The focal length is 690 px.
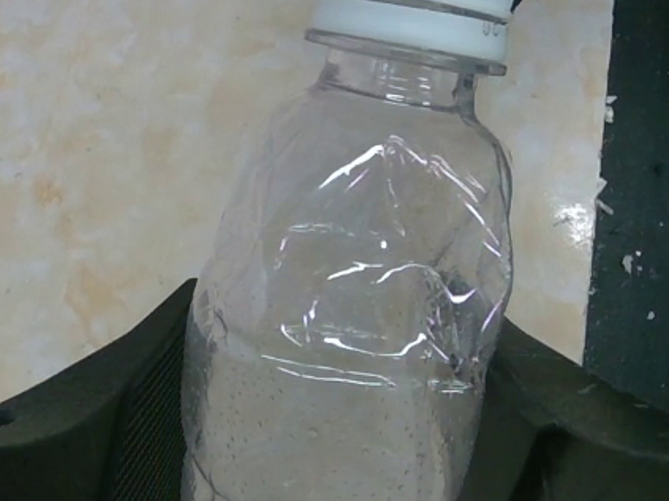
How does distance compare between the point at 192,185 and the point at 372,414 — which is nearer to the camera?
the point at 372,414

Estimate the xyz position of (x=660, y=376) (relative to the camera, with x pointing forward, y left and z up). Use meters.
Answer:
(0.239, -0.112, -0.043)

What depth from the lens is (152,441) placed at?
9.7 centimetres

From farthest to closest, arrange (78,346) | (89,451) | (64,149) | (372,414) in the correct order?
1. (64,149)
2. (78,346)
3. (372,414)
4. (89,451)

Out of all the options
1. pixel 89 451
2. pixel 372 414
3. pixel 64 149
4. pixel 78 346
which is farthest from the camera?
pixel 64 149

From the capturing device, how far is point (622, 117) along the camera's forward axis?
0.265 meters

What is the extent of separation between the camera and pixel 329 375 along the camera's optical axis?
9.2 centimetres

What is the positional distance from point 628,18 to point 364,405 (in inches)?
9.69

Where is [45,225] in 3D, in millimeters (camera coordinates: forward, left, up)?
(266, 114, 10)

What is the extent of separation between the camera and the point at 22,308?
0.258 m

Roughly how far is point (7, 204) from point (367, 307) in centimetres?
22.6

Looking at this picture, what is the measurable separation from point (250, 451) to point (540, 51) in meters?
0.215

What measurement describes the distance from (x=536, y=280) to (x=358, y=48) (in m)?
0.162

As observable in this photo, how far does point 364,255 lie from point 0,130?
241 mm

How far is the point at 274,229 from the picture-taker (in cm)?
9.4

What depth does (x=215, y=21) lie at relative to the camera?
28.1cm

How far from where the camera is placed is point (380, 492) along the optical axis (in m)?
0.094

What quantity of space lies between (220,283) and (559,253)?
0.170 m

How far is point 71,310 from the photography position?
255mm

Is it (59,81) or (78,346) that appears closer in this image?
(78,346)

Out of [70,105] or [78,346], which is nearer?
[78,346]

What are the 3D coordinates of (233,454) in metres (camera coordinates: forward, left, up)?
(0.096, 0.014, -0.028)

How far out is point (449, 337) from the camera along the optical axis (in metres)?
0.095
